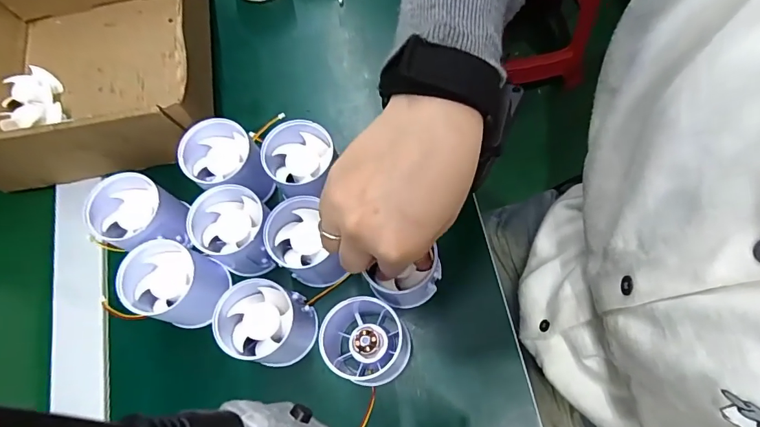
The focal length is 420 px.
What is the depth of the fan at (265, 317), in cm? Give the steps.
Opposite edges: (212, 322), (318, 322)
True size ≈ 7.3 cm
Size in pixels = 318 − 212 = 106 px
Distance from the camera = focal length × true size / size in pixels = 420 × 7.3 / 106 = 28.9 cm
